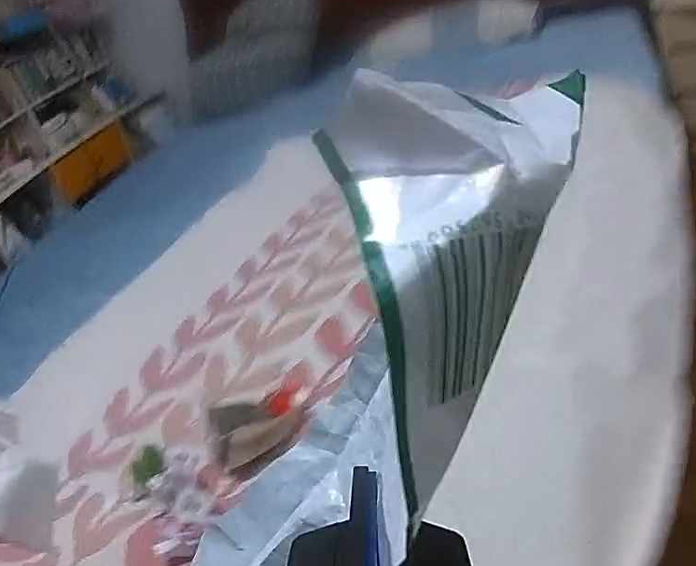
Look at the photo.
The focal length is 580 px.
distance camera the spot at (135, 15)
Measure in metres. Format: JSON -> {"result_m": 2.440}
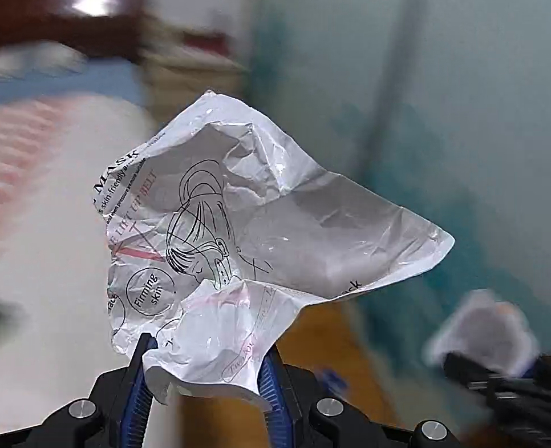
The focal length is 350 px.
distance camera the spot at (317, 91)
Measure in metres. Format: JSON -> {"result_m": 1.272}
